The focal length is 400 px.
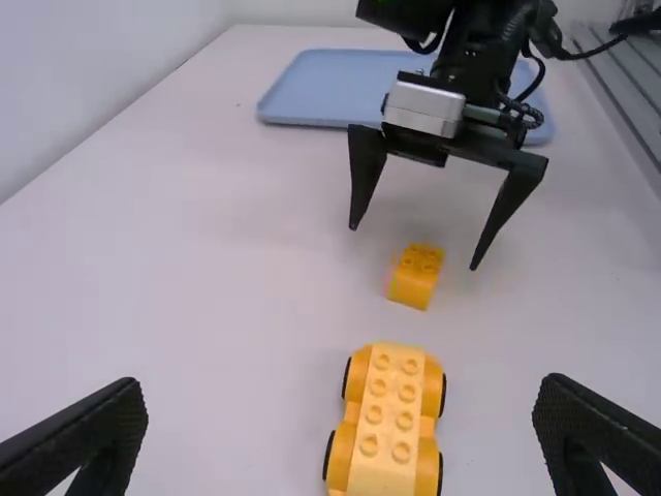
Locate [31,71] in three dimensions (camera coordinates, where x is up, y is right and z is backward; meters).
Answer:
(0.207, -0.354, -0.460)

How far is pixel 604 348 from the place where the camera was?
28.1cm

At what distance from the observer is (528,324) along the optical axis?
297mm

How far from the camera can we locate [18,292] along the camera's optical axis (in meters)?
0.331

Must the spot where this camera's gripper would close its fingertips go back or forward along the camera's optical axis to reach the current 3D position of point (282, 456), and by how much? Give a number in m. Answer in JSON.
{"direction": "forward", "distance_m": 0.140}

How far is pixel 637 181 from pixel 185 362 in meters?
0.475

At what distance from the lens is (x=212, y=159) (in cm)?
47.2

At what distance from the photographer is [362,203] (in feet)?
1.016

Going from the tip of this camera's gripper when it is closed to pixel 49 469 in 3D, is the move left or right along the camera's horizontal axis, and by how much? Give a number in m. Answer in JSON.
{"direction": "left", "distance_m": 0.048}

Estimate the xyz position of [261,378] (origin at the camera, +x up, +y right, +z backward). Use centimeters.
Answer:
(-8.5, -5.2, -27.0)

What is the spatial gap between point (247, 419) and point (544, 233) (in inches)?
11.77

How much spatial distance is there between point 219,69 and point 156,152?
26.9cm

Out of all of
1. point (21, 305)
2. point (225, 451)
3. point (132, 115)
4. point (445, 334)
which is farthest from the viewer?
point (132, 115)

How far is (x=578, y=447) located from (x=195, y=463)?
21.8 cm

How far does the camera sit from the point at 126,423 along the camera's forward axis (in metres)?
0.087

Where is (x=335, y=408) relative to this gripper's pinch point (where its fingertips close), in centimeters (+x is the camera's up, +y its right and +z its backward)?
(-6.5, -0.3, -16.0)

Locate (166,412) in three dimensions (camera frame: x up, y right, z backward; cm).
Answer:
(-10.2, -11.0, -25.5)

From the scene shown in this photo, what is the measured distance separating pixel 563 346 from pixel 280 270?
22.3 centimetres

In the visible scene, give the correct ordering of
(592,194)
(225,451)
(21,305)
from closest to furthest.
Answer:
1. (225,451)
2. (21,305)
3. (592,194)

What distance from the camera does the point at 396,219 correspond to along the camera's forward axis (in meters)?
0.387

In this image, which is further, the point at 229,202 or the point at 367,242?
the point at 229,202

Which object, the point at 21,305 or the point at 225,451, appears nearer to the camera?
the point at 225,451

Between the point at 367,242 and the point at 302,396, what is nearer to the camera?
the point at 302,396

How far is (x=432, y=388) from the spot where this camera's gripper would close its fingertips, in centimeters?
15.0

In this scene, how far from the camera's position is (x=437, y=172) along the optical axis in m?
0.444

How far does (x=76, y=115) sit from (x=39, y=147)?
72 mm

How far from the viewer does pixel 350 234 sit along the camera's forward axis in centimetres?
37.3
